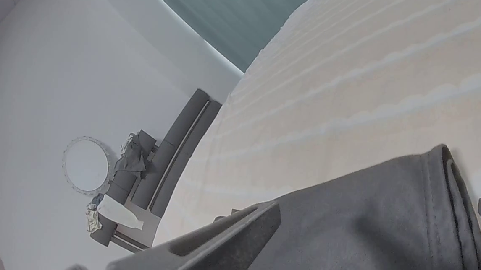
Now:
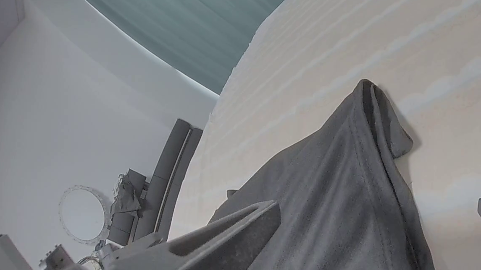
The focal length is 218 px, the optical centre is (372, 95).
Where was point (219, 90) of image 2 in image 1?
[243, 68]
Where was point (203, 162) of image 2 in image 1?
[212, 146]
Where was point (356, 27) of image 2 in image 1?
[415, 41]
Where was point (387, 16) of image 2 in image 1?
[459, 37]
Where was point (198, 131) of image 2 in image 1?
[216, 104]
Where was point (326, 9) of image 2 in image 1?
[374, 7]
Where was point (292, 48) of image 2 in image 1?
[328, 45]
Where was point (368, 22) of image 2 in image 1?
[431, 38]
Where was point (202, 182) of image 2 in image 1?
[207, 170]
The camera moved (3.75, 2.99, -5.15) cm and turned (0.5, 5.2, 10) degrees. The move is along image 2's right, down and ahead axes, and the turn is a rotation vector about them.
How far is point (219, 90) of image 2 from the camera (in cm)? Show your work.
In image 1: (243, 68)
Lens distortion: too large to triangulate
Depth ≈ 204.9 cm
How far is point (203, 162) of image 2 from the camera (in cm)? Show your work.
In image 1: (212, 146)
Lens distortion: too large to triangulate
Depth ≈ 52.5 cm
